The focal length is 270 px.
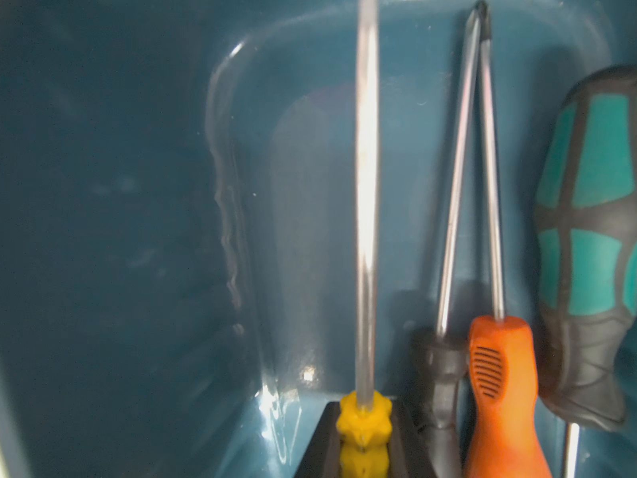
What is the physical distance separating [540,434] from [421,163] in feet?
0.374

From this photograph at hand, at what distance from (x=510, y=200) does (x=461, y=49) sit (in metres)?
0.052

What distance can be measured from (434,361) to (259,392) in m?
0.076

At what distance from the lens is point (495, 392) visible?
0.277 feet

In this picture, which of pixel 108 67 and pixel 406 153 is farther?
pixel 406 153

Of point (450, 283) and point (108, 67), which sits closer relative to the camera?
point (108, 67)

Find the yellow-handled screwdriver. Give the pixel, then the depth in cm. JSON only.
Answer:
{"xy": [365, 430], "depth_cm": 6.9}

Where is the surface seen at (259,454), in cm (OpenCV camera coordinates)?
(-2.6, 9.0, 11.8)

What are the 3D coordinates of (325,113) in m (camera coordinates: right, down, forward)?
(0.004, -0.042, 0.100)

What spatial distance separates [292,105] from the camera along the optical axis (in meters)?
0.101

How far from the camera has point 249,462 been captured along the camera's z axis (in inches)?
4.50

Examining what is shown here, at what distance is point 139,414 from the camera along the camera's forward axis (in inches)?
2.88

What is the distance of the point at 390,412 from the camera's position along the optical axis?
0.075 meters

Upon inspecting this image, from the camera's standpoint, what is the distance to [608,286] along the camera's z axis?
0.067 meters

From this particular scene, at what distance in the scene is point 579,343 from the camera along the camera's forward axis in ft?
0.240

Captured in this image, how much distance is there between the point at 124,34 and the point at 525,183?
0.405 ft

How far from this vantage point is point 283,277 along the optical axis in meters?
0.111
